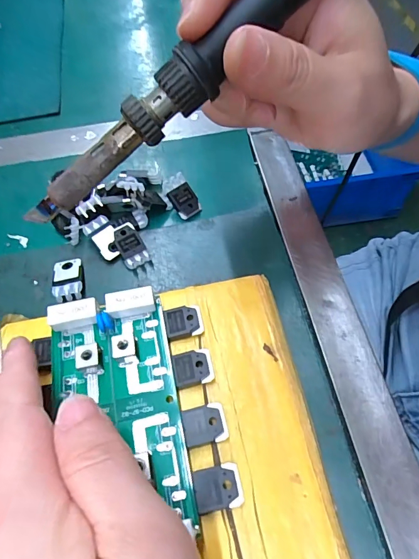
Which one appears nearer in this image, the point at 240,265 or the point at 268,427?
the point at 268,427

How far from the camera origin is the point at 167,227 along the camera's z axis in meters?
0.246

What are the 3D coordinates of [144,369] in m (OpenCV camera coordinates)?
(-0.029, 0.041, 0.176)

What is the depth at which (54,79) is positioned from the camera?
1.063 feet

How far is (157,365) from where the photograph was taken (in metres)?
0.176

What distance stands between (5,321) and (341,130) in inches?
7.53

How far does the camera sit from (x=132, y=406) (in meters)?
0.168

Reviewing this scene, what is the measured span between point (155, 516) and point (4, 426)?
0.197 ft

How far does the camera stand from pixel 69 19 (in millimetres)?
373

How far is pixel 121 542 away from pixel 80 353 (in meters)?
0.088

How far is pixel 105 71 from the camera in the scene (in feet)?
1.107

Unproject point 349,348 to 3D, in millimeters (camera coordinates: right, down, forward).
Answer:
(70, 35, 196)

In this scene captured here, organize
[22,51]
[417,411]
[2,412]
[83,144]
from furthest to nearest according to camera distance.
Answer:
[22,51] → [417,411] → [83,144] → [2,412]

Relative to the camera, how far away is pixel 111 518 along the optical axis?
0.102 m

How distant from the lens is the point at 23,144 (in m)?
0.281

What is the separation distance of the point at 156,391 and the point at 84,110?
0.235m

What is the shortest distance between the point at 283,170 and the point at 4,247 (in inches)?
7.37

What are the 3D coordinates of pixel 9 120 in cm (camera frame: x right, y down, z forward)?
(-15.2, -12.1, 29.7)

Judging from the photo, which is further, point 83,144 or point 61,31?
point 61,31

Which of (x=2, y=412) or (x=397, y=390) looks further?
(x=397, y=390)

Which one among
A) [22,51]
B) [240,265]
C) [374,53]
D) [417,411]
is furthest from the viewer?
[22,51]

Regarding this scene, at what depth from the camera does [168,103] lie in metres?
0.147

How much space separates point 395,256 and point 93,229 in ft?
1.014
